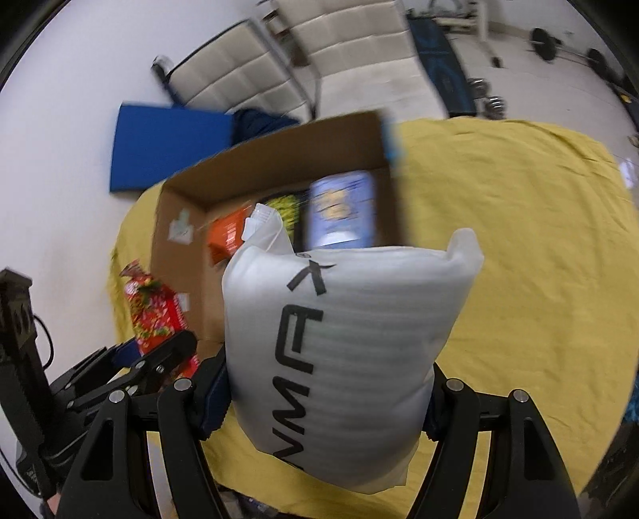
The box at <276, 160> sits 28.1 centimeters from the camera.
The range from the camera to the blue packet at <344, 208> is 28.9 centimeters.
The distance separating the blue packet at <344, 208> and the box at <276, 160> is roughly 10.4 centimeters.
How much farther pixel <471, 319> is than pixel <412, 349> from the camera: 19.5 centimeters.
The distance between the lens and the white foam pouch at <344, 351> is 6.8 centimeters.
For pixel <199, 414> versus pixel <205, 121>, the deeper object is pixel <205, 121>.
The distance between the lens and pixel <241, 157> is 27.2 centimeters.
